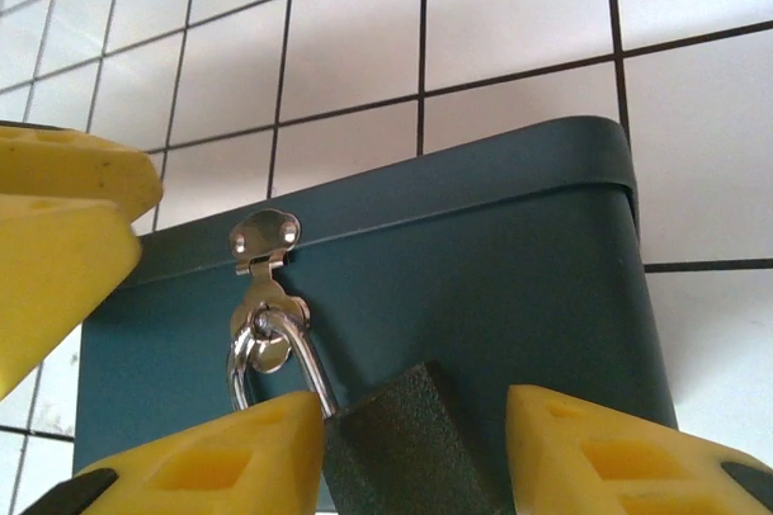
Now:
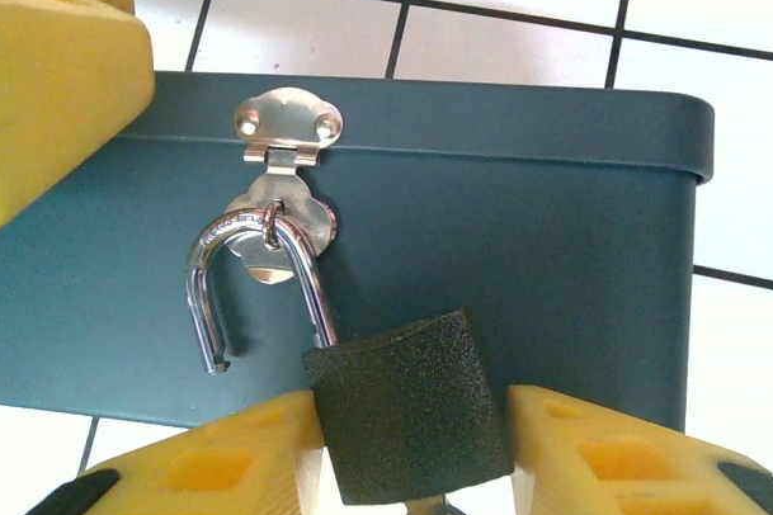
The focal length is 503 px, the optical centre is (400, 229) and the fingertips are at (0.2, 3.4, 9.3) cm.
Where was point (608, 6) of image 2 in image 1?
[604, 39]
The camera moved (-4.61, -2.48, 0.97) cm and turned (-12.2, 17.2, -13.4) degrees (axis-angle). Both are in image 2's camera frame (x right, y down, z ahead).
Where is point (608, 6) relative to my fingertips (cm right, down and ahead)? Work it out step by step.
Same point in image 1: (604, 39)
Lens distortion: small
With the camera's turn undone = (604, 39) rotated by (12.2, -17.2, 13.4) degrees = (505, -34)
Parallax in x = 505 - 608 = -103 px
Pixels from centre = 505 - 400 = 105 px
Depth = (focal length * move right - pixels from centre * move ahead) / parallax = (503 * (-4.61) - 105 * 0.97) / (-103) = (-2318.83 - 101.85) / (-103) = -2420.68 / (-103) = 23.5 cm
Right of the camera = (x - centre x) * depth / focal length = (608 - 400) * 23.5 / 503 = 9.7 cm
Down from the camera = (y - centre y) * depth / focal length = (6 - 229) * 23.5 / 503 = -10.4 cm
Offset = (right, down, depth) - fingertips = (9.7, -10.4, 23.5) - (0.2, 3.4, 9.3) = (9.5, -13.8, 14.2) cm
Is that point where the fingertips would close? no
